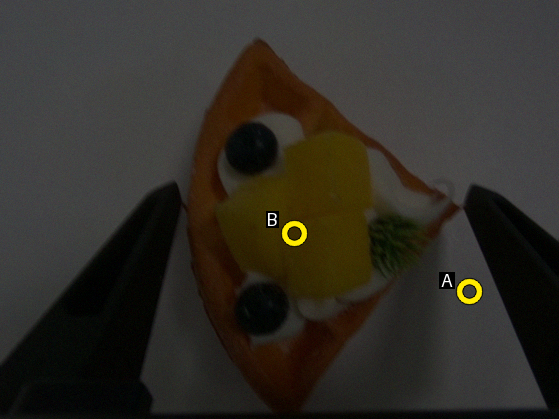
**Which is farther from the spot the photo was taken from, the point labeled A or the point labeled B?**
the point labeled A

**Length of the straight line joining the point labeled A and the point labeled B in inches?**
about 3.3 inches

